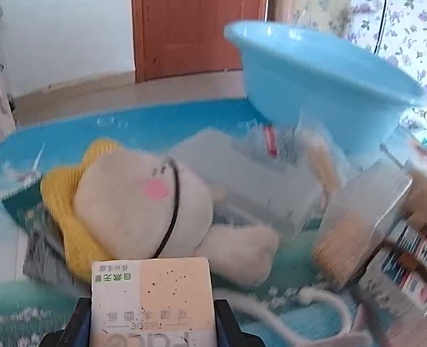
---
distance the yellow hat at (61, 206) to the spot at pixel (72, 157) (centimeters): 14.3
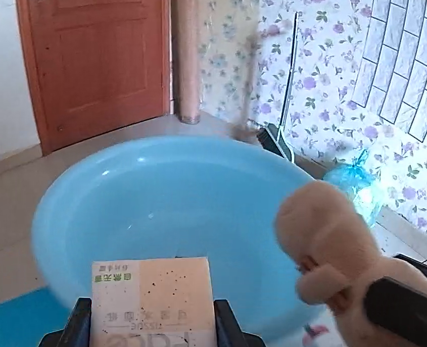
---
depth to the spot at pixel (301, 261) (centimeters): 13.9
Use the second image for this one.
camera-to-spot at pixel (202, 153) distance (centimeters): 33.8
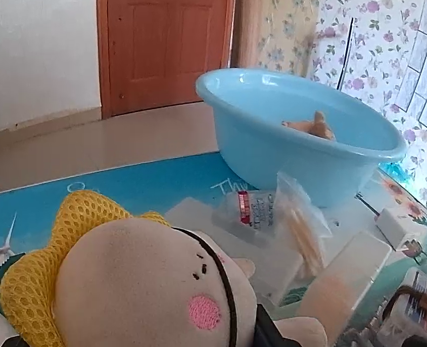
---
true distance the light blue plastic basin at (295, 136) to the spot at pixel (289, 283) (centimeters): 11.2
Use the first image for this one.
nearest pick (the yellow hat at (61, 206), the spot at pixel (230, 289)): yellow hat at (61, 206)
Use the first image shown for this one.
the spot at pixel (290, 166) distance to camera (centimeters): 24.2
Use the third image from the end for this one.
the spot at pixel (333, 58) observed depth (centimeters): 41.5
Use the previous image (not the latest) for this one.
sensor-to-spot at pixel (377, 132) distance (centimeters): 118.9
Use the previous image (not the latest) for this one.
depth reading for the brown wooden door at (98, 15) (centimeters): 137.5
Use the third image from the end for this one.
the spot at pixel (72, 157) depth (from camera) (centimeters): 27.1
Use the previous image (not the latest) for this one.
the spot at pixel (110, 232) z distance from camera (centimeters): 29.1
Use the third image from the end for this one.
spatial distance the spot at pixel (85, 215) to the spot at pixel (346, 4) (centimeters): 175.5
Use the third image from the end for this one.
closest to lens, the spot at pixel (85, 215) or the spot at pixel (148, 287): spot at pixel (148, 287)
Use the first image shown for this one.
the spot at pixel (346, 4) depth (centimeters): 138.2
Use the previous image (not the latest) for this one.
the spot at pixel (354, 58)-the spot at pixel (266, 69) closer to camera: spot at pixel (354, 58)
